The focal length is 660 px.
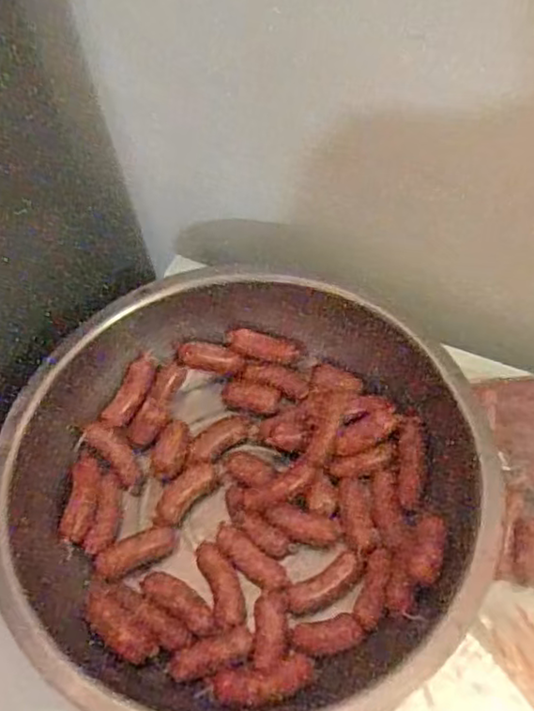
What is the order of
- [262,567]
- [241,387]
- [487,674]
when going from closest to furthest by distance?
1. [487,674]
2. [262,567]
3. [241,387]

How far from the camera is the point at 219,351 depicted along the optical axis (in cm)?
75.6

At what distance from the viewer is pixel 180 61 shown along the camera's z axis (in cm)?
78.1

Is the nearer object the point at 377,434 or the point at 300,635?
the point at 300,635

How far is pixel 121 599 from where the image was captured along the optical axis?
2.082 ft

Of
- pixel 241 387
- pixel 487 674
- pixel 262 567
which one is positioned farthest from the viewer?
pixel 241 387

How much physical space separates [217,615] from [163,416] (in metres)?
0.222

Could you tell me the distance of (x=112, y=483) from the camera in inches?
28.13

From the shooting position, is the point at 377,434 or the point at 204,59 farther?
the point at 204,59

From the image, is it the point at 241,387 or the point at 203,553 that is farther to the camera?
the point at 241,387

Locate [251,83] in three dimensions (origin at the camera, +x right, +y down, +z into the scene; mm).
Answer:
(-19, -338, 805)

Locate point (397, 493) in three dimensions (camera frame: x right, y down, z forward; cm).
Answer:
(13.2, 14.0, 67.6)

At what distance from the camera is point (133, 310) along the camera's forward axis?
28.51 inches

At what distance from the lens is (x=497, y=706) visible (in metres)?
0.595

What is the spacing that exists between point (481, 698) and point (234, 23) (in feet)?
2.471

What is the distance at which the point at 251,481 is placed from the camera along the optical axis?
701mm

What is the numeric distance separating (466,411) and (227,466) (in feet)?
0.841

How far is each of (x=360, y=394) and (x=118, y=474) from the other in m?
0.278

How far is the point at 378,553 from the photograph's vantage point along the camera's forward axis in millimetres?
649

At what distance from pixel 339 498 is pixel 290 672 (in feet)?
0.585

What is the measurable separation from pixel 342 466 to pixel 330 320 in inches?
6.31

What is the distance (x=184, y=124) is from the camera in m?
0.822

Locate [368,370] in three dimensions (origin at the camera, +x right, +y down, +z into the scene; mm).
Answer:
(110, 17, 719)
